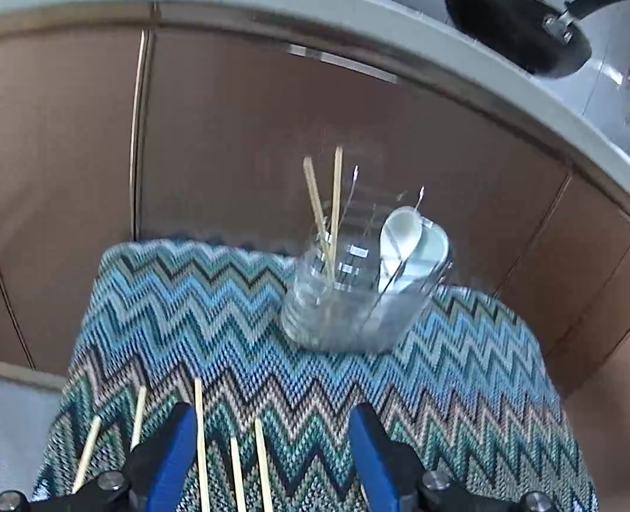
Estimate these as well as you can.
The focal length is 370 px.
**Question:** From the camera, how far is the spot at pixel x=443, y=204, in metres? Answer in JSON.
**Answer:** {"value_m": 0.458}

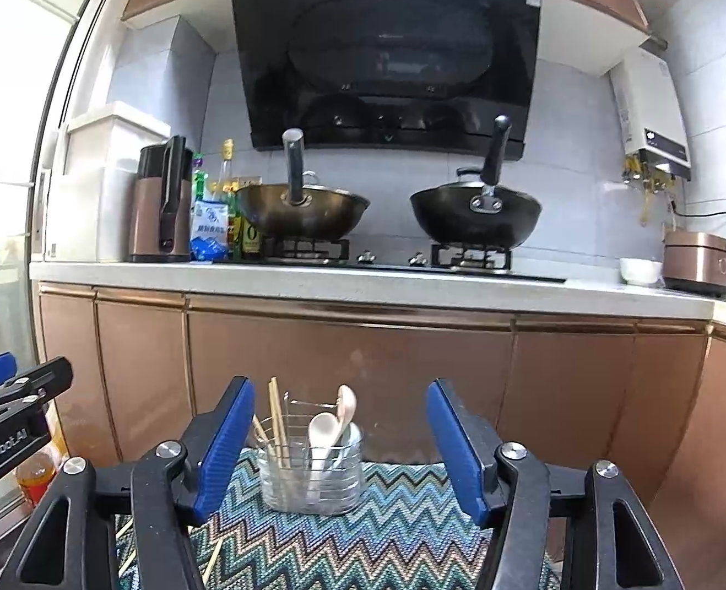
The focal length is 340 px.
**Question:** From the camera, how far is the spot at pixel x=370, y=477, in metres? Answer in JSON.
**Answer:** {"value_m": 0.510}

